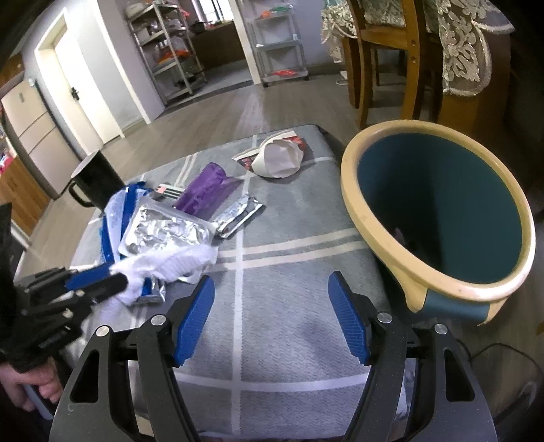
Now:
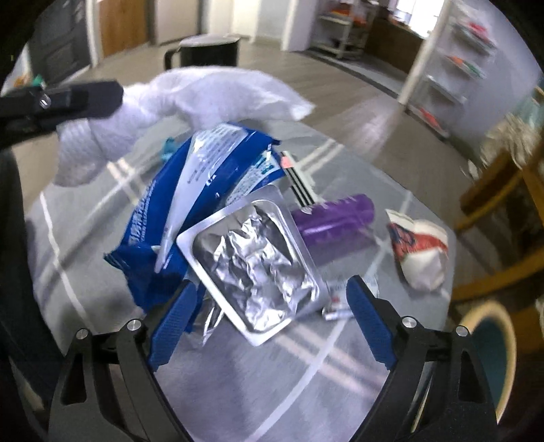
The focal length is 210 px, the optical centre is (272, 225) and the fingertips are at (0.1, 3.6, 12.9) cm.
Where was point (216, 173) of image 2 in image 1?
[122, 216]
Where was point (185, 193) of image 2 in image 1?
[113, 233]
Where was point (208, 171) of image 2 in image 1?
[119, 218]
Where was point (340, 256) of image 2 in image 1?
[220, 204]
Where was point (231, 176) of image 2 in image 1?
[130, 212]
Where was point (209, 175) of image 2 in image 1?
[120, 219]
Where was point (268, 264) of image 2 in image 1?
[163, 231]
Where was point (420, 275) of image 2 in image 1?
[270, 168]
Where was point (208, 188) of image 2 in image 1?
[123, 224]
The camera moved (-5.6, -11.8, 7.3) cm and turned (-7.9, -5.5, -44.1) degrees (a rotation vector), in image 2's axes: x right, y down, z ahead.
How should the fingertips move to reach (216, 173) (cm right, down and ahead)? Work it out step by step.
Match in image 1: (122, 216)
Lens distortion: too large to triangulate
Estimated depth ~ 13.4 cm
Right of the camera ~ -3.8 cm
Down from the camera ~ -3.4 cm
Offset = (right, down, depth) - fingertips = (-3.8, -3.4, 13.4) - (0.1, 3.6, 12.9) = (-3.9, -7.0, 0.5) cm
Between the fingers? no
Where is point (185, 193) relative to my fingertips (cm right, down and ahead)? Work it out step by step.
Match in image 1: (113, 233)
Lens distortion: too large to triangulate
Estimated depth ~ 12.3 cm
Right of the camera ~ -5.5 cm
Down from the camera ~ -2.0 cm
Offset = (right, down, depth) - fingertips = (-5.5, -2.0, 12.3) - (0.1, 3.6, 12.9) = (-5.6, -5.6, -0.6) cm
Between the fingers? no
